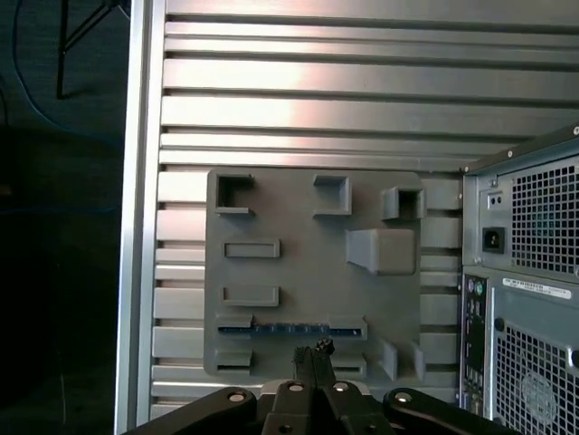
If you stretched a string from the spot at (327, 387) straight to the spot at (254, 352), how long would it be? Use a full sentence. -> The vector from the spot at (327, 387) to the spot at (254, 352) has a length of 25.5 centimetres.
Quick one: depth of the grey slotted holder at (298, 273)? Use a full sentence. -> In this image, the depth of the grey slotted holder at (298, 273) is roughly 36.1 centimetres.
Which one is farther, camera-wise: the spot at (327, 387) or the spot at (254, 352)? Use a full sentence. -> Comparing how far the spot at (327, 387) and the spot at (254, 352) are from the camera, the farther is the spot at (254, 352).
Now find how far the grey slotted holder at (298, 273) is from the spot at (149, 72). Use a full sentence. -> The straight-line distance between the spot at (149, 72) and the grey slotted holder at (298, 273) is 26.2 centimetres.
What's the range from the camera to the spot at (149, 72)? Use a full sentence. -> From the lens, the spot at (149, 72) is about 37.6 centimetres away.
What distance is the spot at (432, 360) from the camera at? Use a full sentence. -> Measured from the camera, the spot at (432, 360) is 36.6 centimetres away.
